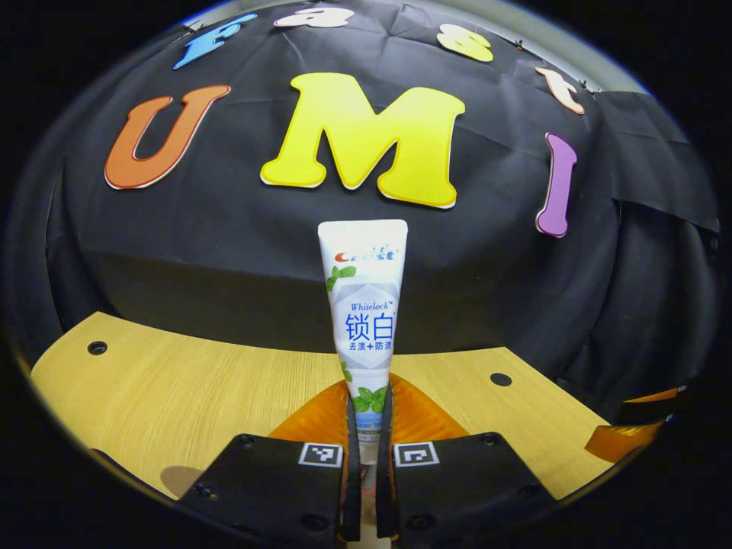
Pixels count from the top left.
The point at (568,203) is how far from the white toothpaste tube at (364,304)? ~0.656 m
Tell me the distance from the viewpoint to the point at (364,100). It's roughly 0.341 m from the lens.
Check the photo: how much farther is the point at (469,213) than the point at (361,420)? 0.325 m, approximately.
